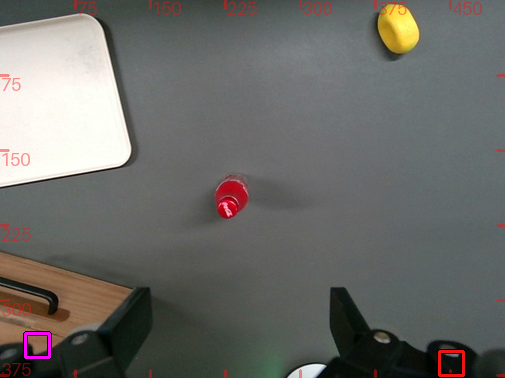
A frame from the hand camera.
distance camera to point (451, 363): 0.083 metres
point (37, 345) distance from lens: 0.427 metres
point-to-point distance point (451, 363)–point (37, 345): 0.529 metres
